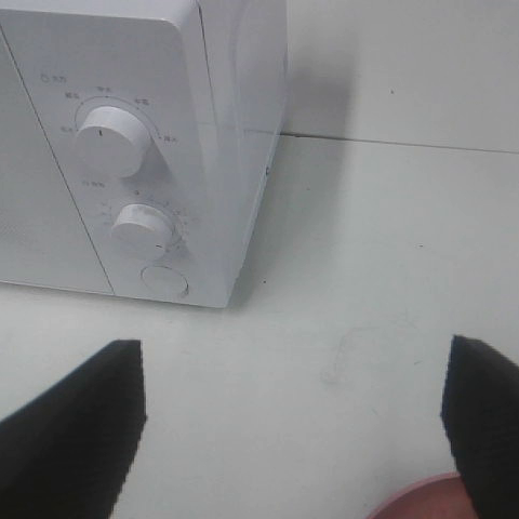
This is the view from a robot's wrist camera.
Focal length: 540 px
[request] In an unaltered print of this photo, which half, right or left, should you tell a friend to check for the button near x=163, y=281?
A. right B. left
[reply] B
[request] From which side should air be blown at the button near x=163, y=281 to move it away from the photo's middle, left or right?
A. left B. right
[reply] B
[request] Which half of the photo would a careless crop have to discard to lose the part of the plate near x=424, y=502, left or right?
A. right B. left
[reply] A
